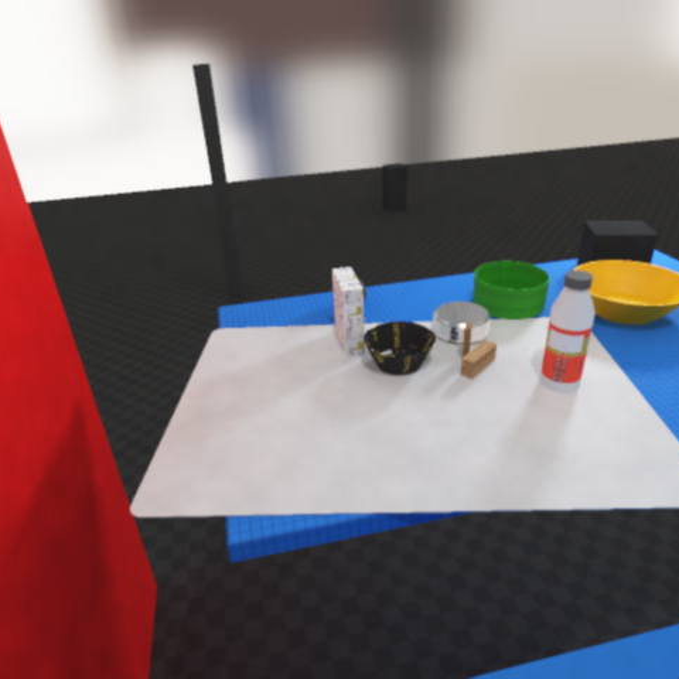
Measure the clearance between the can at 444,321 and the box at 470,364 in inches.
1.3
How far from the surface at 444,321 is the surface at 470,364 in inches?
4.1
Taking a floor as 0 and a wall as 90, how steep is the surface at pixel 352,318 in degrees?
90
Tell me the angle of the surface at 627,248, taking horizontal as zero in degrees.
90
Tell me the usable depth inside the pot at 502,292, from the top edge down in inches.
2.0
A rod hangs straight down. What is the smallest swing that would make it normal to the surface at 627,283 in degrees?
50
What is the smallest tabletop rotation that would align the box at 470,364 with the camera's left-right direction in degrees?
48
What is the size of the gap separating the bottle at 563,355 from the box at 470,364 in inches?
2.6
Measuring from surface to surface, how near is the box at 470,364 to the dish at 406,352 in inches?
1.6
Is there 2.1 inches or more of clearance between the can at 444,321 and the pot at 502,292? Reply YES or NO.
NO
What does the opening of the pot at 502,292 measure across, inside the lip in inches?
4.6
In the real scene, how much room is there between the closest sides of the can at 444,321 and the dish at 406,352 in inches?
1.7
